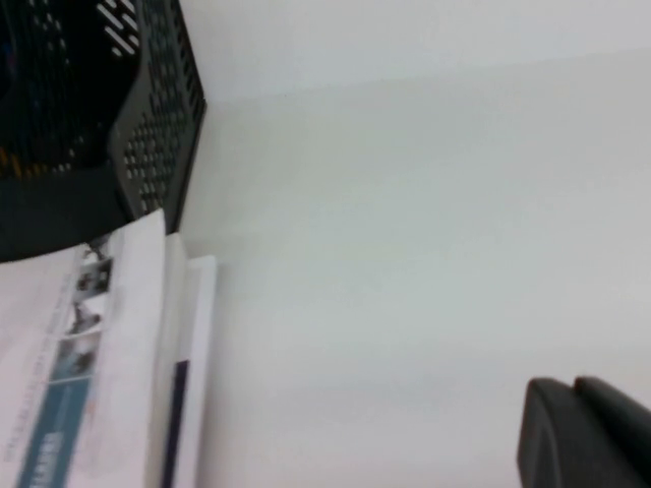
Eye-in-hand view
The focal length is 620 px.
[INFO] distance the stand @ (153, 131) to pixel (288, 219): 10.9 cm
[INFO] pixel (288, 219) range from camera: 43.8 cm
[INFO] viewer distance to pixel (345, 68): 58.5 cm
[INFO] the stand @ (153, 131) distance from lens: 41.8 cm
